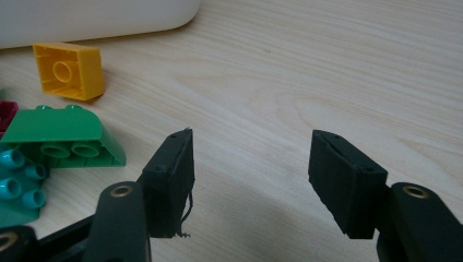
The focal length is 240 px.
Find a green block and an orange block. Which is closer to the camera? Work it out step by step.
Green block: pixel (61, 138), depth ≈ 11.3 cm
Orange block: pixel (68, 61), depth ≈ 14.7 cm
Comparison: 11.3 < 14.7
Closer: green block
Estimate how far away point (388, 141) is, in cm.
14.7
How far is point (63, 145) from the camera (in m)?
0.123
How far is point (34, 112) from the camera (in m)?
0.122
